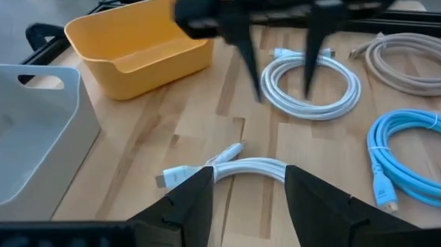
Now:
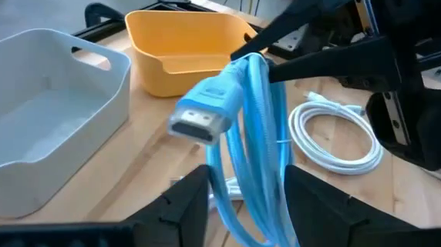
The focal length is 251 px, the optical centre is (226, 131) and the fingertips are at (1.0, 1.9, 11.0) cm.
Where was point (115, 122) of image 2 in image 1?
[87, 138]
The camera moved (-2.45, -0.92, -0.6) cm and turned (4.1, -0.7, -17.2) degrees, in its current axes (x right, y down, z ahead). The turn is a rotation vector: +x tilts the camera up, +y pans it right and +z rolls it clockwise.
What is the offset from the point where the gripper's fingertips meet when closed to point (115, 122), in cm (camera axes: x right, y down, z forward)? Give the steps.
In image 1: (87, 138)
Lens distortion: small
Corrected for the turn = (87, 138) rotated by (-4.1, 0.7, 17.2) degrees = (93, 115)
Shift in x = 93 - 115 = -22 px
Pixels from centre = 93 - 226 = -133 px
Depth = (focal length * move right - pixels from centre * move ahead) / shift = (251 * (-2.45) - (-133) * (-0.6)) / (-22) = (-614.95 - 79.8) / (-22) = -694.75 / (-22) = 31.6 cm
Right of the camera = (x - centre x) * depth / focal length = (115 - 226) * 31.6 / 251 = -14.0 cm
Down from the camera = (y - centre y) * depth / focal length = (122 - 131) * 31.6 / 251 = -1.1 cm
From the fingertips = (right, down, depth) - fingertips = (-14.0, -1.1, 31.6) - (1.0, 1.9, 11.0) = (-15.0, -3.0, 20.6) cm
Between the fingers? no
